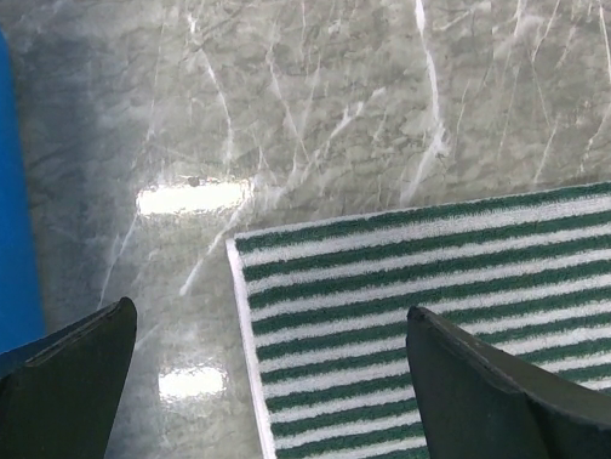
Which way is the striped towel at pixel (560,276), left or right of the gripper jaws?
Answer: Right.
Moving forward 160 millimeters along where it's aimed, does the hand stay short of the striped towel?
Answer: Nope.
